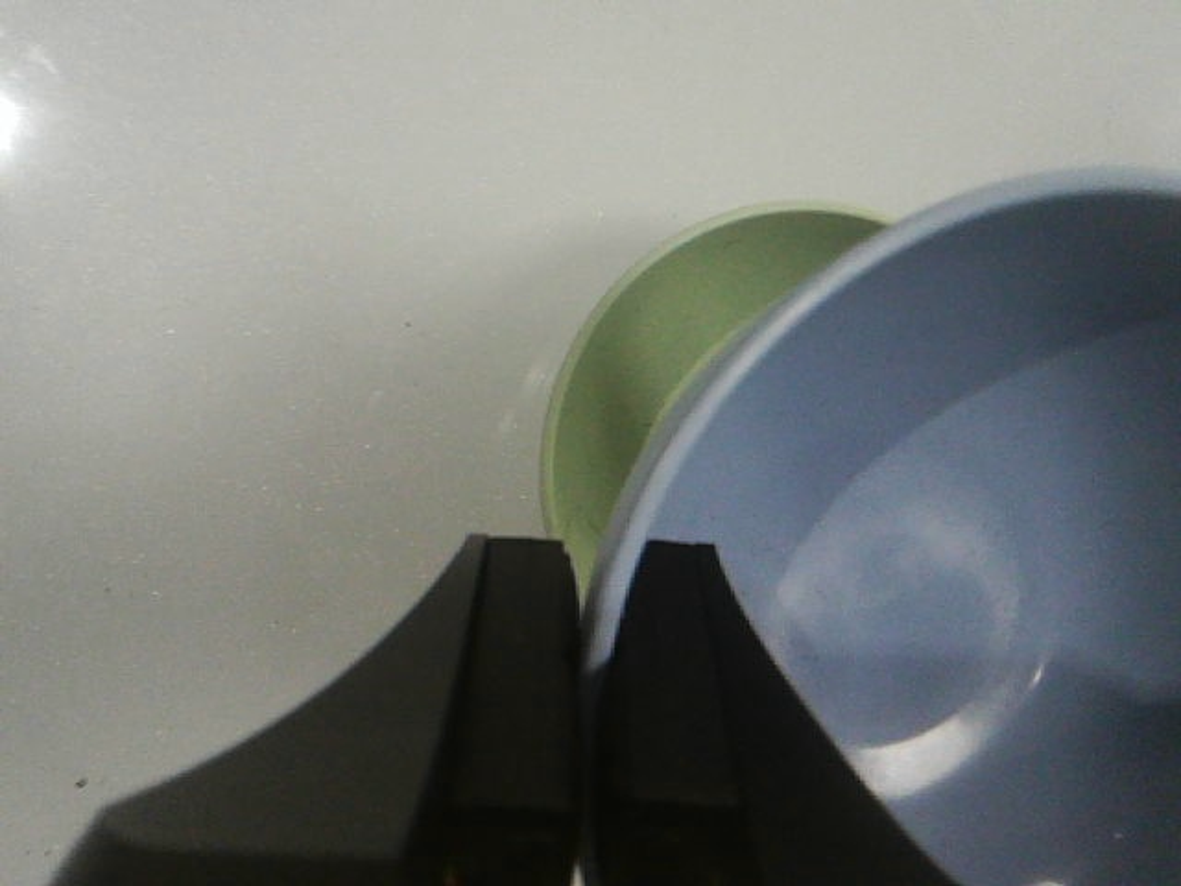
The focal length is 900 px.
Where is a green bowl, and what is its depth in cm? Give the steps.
Pixel: (711, 281)
Endpoints: (543, 504), (789, 205)
Size in the image = sqrt((789 - 543)^2 + (504 - 205)^2) = 387 px
Real size ≈ 9.2 cm
Distance = focal length * real size / size in the image = 900 * 9.2 / 387 = 21.4 cm
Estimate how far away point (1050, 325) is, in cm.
14.6
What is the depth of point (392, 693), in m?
0.081
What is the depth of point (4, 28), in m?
0.253
